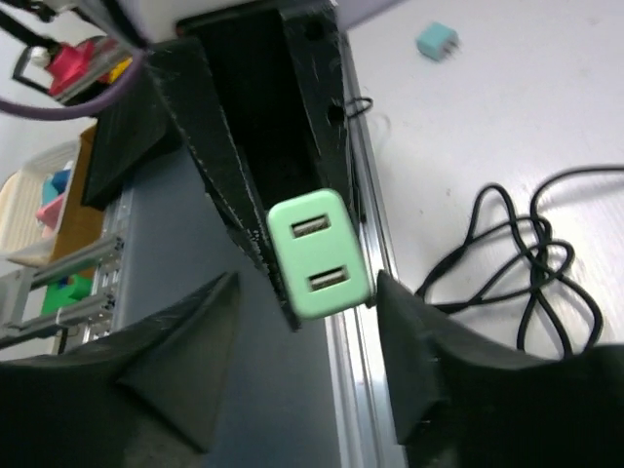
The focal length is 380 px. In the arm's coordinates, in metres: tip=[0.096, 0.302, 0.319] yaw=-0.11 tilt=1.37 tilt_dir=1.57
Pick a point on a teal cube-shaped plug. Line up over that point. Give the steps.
Teal cube-shaped plug: at (310, 228)
Going straight down, the gripper lands at: (460, 369)
Error right in the image: about 0.019 m (measured parallel to the ground, though from here the point appears left of the landing spot)
Error up in the image: about 0.004 m
Image right, in the arm's axes = (cos(yaw), sin(yaw)) = (cos(-0.11), sin(-0.11)) = (0.994, -0.110)
Image up, in the arm's axes = (-sin(yaw), cos(yaw)) = (0.110, 0.994)
Move = error right * image right + error up * image up = 0.019 * (0.994, -0.110) + 0.004 * (0.110, 0.994) = (0.019, 0.002) m
New position = tip + move = (0.096, 0.302) + (0.019, 0.002) = (0.115, 0.304) m
Length of the move = sqrt(0.019^2 + 0.002^2) = 0.019 m
Lined up already (within 0.02 m)? 0.019 < 0.02, so yes
